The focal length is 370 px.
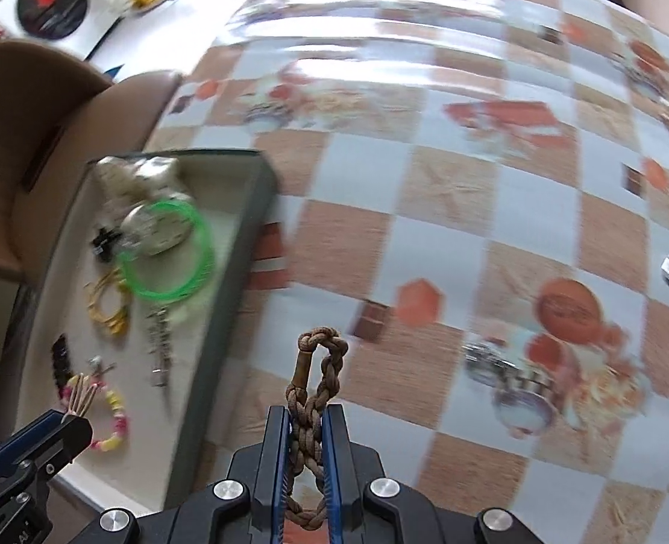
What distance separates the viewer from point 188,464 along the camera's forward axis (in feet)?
0.700

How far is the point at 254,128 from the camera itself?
0.312 meters

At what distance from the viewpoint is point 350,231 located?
260 mm

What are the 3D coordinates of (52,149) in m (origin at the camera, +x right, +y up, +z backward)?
(-0.605, 0.300, -0.613)

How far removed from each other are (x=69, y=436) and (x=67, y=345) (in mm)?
187

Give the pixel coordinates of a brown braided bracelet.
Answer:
[313,390]

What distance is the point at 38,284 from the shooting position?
0.507 meters

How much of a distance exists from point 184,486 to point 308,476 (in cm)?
8.9

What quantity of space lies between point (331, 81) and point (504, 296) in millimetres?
236

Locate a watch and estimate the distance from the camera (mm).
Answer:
(511,378), 206 mm

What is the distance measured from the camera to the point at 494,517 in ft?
0.191

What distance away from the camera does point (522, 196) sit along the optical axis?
0.241 m

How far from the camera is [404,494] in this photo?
0.225ft

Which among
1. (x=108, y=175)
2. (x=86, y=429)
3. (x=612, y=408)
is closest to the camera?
(x=86, y=429)

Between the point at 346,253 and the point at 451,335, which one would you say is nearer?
the point at 451,335

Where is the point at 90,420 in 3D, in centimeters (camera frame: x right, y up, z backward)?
(-21.2, -12.3, -25.3)

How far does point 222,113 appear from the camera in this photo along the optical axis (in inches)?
12.94

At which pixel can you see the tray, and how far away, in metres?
[222, 336], 0.241 metres

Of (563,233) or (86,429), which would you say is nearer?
(86,429)

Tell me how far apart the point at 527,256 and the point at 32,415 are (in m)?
0.459
